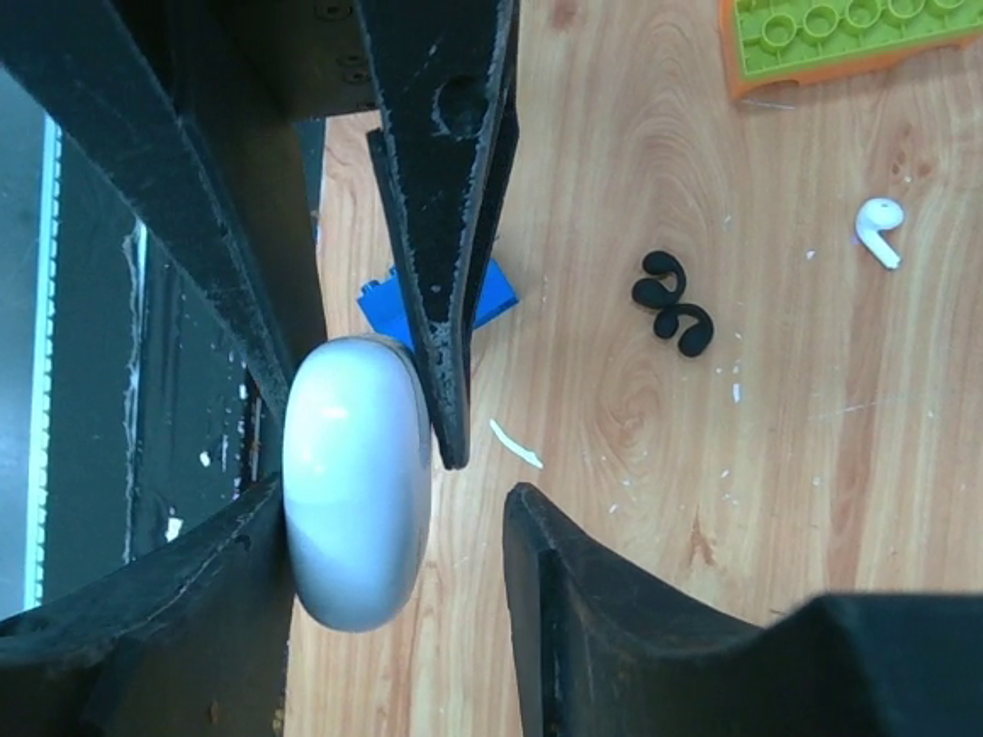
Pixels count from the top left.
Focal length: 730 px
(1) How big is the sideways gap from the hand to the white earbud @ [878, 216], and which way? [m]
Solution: Right 0.203 m.
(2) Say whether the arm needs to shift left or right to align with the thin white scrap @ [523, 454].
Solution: Right.
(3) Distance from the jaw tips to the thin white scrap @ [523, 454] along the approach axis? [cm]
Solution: 13.0 cm.
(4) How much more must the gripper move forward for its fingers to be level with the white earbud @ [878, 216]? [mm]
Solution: 185 mm.
